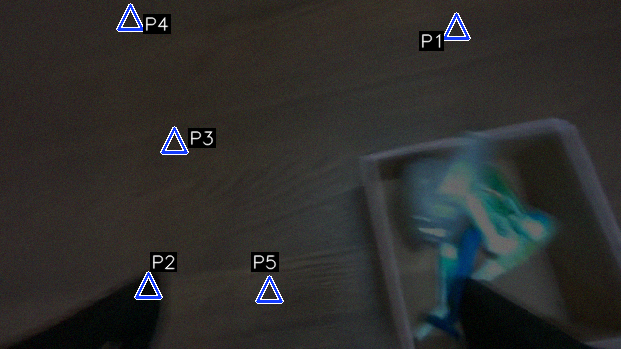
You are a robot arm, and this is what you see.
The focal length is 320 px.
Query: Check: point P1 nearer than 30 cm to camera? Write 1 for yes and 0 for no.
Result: 0
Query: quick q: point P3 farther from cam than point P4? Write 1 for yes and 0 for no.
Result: 0
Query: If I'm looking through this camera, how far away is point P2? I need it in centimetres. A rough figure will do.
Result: 8 cm
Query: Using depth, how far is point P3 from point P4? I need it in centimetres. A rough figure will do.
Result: 25 cm
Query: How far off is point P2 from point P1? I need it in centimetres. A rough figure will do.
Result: 50 cm
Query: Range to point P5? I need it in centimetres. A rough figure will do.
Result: 38 cm
